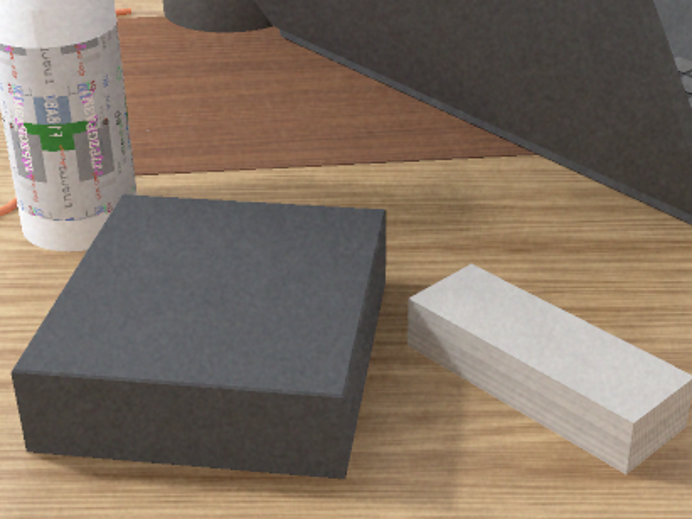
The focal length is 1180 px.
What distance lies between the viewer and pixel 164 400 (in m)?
0.370

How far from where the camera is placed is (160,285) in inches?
16.29

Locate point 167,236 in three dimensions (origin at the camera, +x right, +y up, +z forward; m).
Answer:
(-0.067, 0.008, 0.442)

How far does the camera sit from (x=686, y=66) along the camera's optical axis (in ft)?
2.066

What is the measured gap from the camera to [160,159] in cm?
57.2

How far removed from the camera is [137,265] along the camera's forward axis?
1.395 feet

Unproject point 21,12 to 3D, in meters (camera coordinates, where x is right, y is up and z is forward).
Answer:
(-0.123, 0.093, 0.446)

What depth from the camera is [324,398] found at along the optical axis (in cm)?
36.1

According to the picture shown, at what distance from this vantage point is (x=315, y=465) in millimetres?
376

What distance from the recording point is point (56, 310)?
1.315 ft

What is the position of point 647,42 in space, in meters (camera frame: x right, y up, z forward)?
(0.106, 0.076, 0.412)

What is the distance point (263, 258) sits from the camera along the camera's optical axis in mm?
428
